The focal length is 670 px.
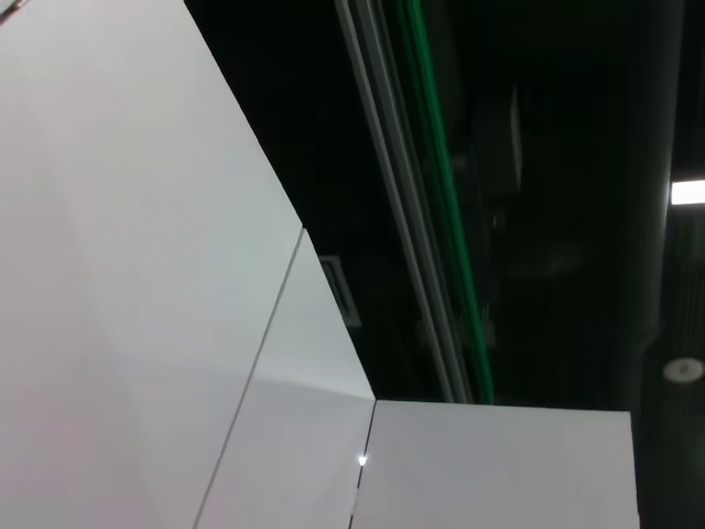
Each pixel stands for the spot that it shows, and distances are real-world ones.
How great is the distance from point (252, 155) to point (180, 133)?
0.134m

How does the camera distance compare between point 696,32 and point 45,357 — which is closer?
point 45,357

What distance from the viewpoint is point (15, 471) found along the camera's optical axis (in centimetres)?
40.7

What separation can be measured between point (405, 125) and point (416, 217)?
1.207 ft

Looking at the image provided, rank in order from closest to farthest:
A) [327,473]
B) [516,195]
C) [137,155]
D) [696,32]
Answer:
[137,155], [327,473], [696,32], [516,195]

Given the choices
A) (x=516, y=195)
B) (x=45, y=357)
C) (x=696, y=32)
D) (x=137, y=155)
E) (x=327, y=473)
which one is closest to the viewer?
(x=45, y=357)

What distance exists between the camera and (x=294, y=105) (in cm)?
223.9

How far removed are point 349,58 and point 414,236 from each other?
0.734 meters

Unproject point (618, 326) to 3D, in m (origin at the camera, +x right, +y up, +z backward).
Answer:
(1.200, -0.259, -2.972)

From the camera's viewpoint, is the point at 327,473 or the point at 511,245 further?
the point at 511,245

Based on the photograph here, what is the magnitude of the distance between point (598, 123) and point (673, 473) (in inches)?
108.48

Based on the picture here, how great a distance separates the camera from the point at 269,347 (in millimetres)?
733

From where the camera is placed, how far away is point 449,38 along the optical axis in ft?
7.072

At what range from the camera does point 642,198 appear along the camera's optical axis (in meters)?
2.465

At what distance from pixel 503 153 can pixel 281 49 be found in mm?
887

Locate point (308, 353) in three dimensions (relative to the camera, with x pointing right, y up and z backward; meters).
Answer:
(-0.045, -0.107, -0.836)

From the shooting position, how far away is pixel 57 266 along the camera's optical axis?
1.509ft

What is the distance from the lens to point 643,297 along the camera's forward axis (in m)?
2.800

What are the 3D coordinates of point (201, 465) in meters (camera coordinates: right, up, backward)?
(-0.126, -0.172, -0.588)

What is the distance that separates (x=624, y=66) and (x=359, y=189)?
943mm

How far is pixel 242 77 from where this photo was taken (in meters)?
2.220

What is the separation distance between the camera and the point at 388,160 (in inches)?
81.73
